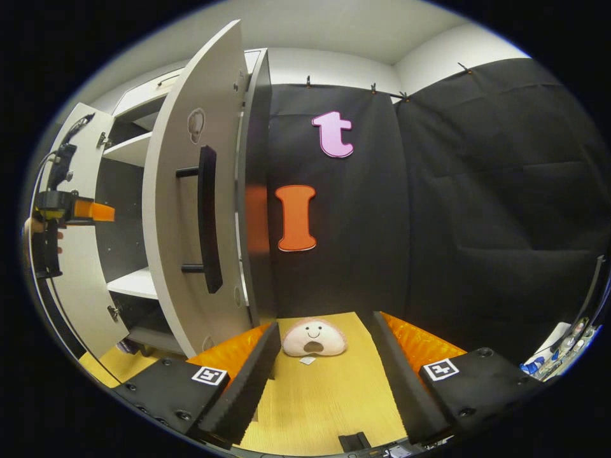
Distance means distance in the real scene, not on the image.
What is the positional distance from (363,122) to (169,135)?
1.034m

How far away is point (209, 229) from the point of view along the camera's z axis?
17.6cm

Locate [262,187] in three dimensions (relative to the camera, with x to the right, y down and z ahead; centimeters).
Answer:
(-13.5, -14.5, 61.3)

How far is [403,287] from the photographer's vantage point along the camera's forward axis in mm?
960

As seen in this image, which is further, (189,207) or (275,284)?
(275,284)

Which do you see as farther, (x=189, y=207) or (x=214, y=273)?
(x=189, y=207)

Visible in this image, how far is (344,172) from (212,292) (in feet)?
2.884

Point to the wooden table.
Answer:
(319,401)

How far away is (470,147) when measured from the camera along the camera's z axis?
1.951 ft

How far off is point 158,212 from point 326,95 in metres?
1.124

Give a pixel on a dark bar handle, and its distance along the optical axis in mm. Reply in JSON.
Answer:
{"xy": [209, 216], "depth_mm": 176}

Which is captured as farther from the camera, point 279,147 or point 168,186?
point 279,147

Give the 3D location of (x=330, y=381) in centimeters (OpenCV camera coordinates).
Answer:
(6.5, 52.4, 44.8)

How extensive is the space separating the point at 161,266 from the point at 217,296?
0.137 metres

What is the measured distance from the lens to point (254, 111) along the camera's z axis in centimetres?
40.1

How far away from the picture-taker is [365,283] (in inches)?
37.46

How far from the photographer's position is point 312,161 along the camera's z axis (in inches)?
35.39

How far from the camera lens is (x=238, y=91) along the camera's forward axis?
12.75 inches

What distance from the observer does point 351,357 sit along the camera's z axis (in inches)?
22.31

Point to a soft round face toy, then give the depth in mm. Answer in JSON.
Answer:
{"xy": [314, 337], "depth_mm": 580}
